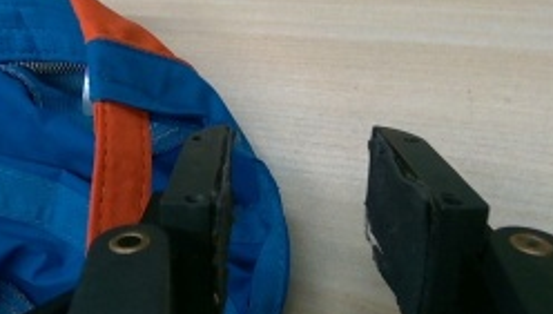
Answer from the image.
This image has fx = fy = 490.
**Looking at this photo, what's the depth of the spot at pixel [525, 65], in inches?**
5.6 in

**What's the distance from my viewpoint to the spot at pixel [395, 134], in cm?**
9.7 cm

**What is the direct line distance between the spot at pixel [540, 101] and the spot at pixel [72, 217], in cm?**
13.3 cm

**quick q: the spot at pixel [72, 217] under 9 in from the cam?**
Yep

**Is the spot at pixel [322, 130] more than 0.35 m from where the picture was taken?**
Nope

